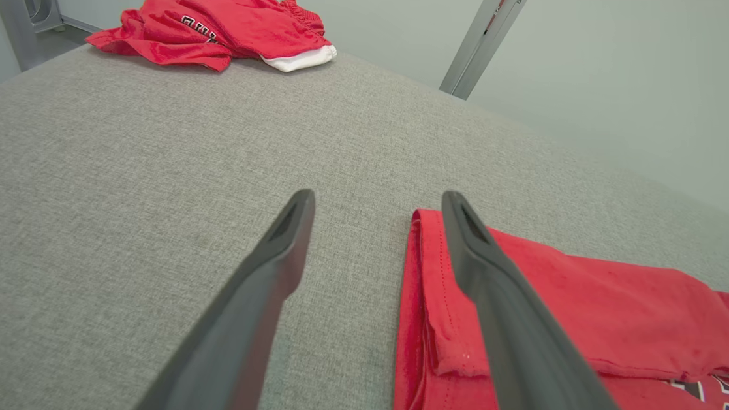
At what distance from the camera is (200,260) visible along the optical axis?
0.569 ft

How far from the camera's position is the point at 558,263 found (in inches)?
8.62

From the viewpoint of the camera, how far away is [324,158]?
245 mm

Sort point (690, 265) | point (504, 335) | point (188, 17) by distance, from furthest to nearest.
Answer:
1. point (690, 265)
2. point (188, 17)
3. point (504, 335)

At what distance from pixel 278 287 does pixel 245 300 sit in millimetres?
10

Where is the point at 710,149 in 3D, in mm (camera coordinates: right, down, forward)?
(820, -130, 702)

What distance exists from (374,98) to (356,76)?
51 millimetres

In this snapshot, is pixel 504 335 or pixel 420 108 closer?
pixel 504 335

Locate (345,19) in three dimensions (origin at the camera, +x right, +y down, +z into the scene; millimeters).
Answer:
(-40, -397, 656)

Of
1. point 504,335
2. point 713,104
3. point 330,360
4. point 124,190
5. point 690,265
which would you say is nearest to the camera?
point 504,335

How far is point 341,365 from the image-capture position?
164mm

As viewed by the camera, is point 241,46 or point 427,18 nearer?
point 241,46

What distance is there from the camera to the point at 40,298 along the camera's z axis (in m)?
0.142

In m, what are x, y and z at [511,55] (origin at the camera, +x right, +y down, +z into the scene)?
(0.314, -0.319, 0.650)

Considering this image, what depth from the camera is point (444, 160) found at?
0.291 m

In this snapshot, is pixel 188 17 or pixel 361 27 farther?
pixel 361 27

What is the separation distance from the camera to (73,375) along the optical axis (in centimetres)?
13.2

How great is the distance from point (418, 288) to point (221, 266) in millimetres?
110

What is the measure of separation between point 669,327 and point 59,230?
0.378 meters

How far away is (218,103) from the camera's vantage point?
0.255m

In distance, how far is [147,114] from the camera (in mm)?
228

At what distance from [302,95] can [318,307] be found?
0.202 metres

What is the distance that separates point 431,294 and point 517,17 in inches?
25.71
